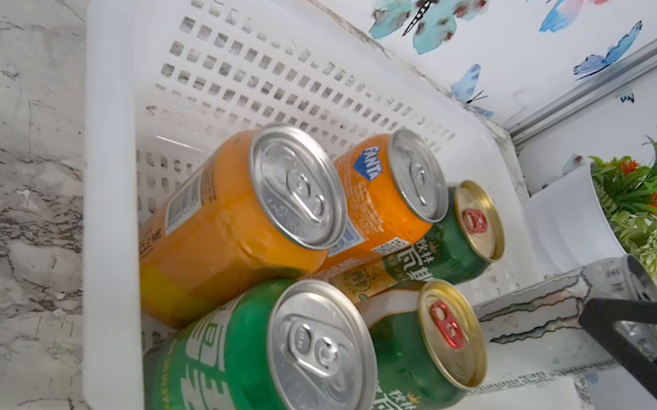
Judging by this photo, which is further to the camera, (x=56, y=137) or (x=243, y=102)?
(x=243, y=102)

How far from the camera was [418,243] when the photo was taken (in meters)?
0.288

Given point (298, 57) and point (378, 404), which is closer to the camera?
point (378, 404)

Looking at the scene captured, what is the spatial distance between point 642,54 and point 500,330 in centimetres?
67.1

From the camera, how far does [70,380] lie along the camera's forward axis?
184 mm

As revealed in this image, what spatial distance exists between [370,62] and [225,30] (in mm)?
106

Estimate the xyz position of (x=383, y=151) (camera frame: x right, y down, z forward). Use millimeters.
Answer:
(27, -25, 245)

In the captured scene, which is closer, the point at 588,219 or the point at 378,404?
the point at 378,404

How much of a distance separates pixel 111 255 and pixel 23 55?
0.614ft

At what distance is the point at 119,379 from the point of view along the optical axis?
10.9cm

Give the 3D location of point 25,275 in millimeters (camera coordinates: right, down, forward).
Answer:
(-151, 32, 189)

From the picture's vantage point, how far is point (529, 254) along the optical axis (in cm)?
36.9

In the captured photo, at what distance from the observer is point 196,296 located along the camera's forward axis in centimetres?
18.8

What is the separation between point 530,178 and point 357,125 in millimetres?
591

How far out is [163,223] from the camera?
0.618ft

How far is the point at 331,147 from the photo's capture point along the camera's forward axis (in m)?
0.352

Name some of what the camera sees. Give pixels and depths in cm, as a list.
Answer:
- silver can (571, 308): 24.2 cm

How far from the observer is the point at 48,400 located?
0.569 ft
